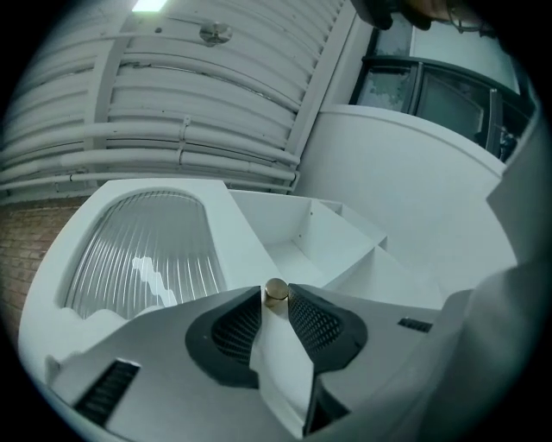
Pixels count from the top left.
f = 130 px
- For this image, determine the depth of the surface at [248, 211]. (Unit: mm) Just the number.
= 423
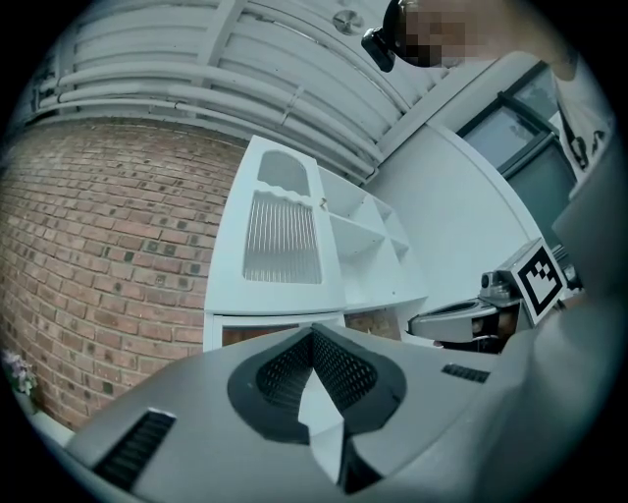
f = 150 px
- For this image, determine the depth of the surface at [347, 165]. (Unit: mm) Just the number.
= 1352
